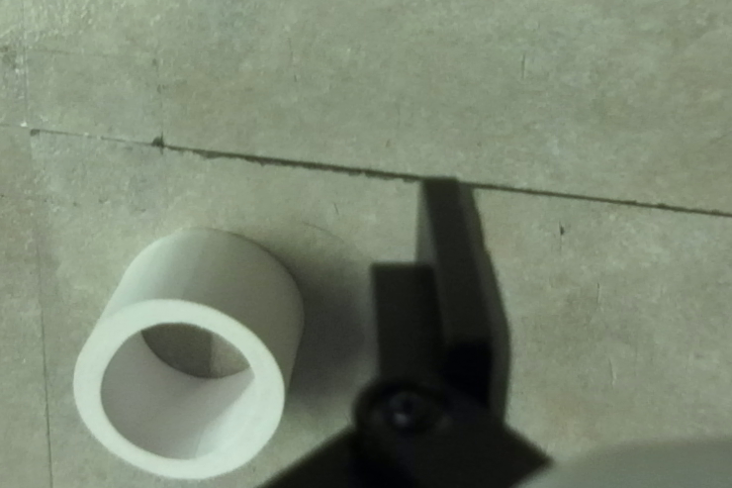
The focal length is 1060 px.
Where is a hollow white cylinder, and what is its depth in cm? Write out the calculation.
Location: (184, 426)
Endpoints: (139, 467), (252, 242)
Span in the image = sqrt((252 - 139)^2 + (467 - 242)^2) = 252 px
True span ≈ 7.6 cm
Depth = focal length * true span / span in the image = 1060 * 7.6 / 252 = 32.0 cm
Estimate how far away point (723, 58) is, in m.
0.286
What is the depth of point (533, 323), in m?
0.329
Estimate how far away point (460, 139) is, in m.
0.305
